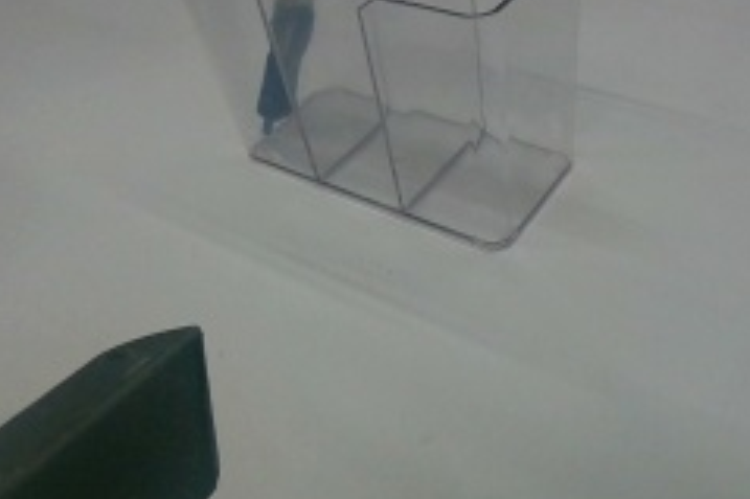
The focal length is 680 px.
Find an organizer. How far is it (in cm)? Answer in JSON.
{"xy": [390, 36], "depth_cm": 19.3}
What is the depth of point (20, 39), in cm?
37.5
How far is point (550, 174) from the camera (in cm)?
25.0
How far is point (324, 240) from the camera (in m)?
0.252
